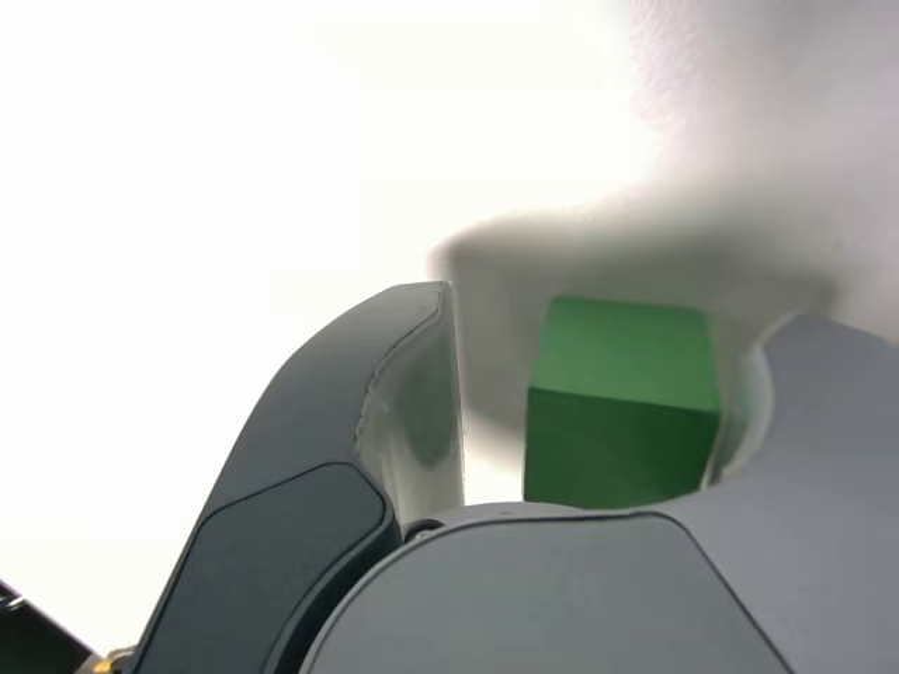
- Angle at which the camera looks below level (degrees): 51
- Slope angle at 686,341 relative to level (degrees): 87
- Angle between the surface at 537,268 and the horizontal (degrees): 0
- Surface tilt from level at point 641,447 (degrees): 8
